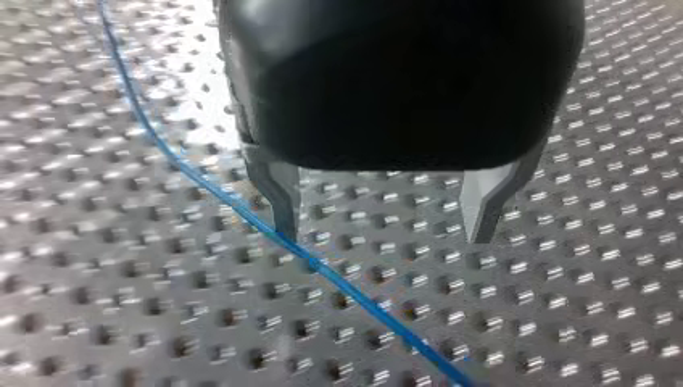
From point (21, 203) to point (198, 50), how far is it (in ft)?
0.43

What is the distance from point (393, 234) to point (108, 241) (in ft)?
0.40

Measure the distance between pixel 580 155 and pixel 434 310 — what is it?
0.12 metres

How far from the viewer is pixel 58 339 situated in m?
0.18

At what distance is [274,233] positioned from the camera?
0.21 m

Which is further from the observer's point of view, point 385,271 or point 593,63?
point 593,63

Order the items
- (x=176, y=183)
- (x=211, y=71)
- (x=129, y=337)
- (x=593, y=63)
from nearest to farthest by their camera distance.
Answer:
(x=129, y=337) < (x=176, y=183) < (x=211, y=71) < (x=593, y=63)

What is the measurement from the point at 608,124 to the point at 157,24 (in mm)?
270

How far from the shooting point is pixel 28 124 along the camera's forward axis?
24.1 cm

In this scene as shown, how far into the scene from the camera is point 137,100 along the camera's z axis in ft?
0.86

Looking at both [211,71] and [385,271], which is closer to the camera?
[385,271]

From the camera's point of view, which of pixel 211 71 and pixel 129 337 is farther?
pixel 211 71

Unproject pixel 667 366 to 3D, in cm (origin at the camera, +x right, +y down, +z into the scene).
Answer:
(12.6, 6.2, 19.3)

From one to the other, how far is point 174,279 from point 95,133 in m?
0.10

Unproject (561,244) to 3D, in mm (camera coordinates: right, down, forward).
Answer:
(97, 16, 222)

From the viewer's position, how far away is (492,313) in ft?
0.66

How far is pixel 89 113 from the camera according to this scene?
251mm

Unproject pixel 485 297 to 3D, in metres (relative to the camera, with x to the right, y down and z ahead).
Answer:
(0.058, 0.037, 0.204)

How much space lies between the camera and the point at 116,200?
0.721 feet

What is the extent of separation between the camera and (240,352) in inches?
7.21

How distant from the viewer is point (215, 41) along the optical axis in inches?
11.63

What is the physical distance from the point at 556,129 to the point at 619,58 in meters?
0.09

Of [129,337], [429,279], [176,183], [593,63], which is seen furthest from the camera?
[593,63]
